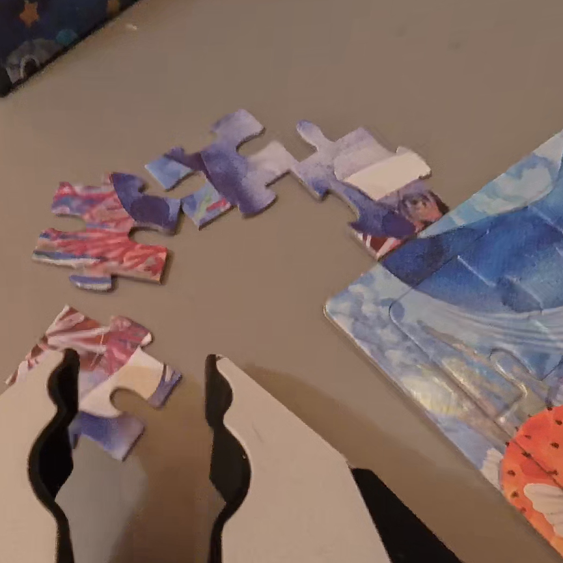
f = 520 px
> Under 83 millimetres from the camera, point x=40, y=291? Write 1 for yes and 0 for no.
0
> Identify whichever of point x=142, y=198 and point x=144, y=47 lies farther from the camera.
Point x=144, y=47
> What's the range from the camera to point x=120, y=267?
~180 millimetres
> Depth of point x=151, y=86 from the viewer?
~227 millimetres
